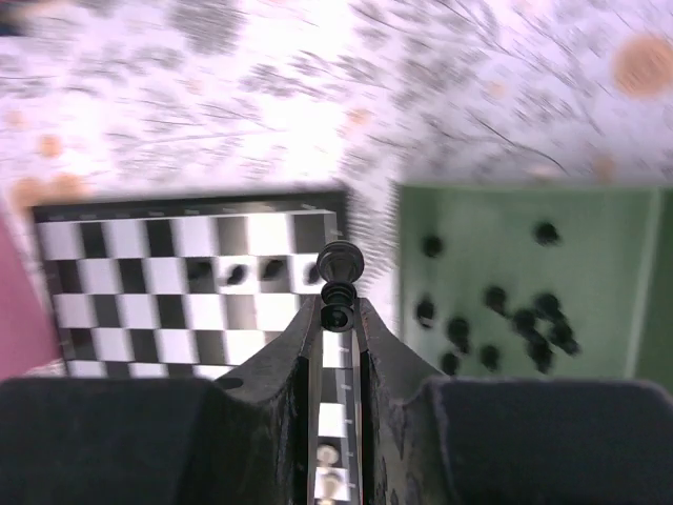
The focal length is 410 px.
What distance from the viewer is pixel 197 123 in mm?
326

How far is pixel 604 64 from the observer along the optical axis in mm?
271

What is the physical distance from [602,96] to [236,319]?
1.030ft

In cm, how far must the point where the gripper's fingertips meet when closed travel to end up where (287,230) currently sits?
17.5

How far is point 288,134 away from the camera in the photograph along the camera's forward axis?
0.32 metres

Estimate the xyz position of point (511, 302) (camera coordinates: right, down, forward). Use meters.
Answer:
(0.131, 0.035, 0.314)

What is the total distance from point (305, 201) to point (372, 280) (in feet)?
0.27

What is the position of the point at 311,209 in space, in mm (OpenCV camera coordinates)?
(-22, -35, 308)

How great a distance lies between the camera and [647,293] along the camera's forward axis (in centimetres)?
29.3

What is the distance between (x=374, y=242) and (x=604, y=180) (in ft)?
0.55

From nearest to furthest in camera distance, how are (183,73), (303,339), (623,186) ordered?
(303,339)
(623,186)
(183,73)

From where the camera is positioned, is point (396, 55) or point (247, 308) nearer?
point (396, 55)

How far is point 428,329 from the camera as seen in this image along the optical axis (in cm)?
32.9

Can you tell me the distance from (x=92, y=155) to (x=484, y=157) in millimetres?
319

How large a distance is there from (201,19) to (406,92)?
0.539ft

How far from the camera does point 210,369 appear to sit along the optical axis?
1.159ft

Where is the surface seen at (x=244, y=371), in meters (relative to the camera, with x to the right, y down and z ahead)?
(-0.019, 0.023, 0.083)

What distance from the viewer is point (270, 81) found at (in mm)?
309

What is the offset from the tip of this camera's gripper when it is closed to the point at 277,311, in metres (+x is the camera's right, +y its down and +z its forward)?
(-0.049, 0.025, 0.182)

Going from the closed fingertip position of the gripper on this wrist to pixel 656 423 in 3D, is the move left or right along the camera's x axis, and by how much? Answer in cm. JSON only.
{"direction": "right", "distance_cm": 2.6}

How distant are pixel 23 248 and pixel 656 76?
20.72 inches

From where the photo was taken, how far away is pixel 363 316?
0.12 meters

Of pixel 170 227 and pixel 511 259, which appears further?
pixel 170 227

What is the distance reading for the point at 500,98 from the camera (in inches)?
11.25

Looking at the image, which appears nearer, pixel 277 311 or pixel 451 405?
pixel 451 405

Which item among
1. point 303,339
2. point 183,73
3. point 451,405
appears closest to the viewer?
point 451,405

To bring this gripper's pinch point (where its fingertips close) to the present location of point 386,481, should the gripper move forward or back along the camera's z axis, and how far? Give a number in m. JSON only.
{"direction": "back", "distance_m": 0.085}
